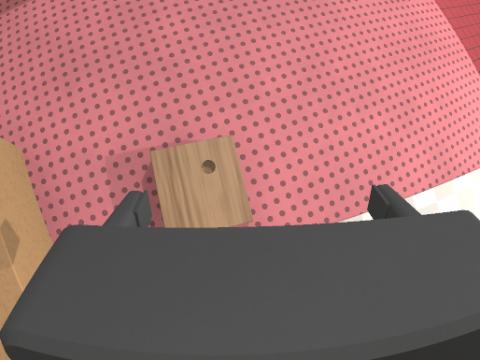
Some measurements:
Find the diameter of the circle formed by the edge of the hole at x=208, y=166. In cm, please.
~1 centimetre.

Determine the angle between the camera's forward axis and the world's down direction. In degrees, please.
~12 degrees.

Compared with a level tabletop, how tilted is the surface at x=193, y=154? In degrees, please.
~0 degrees.

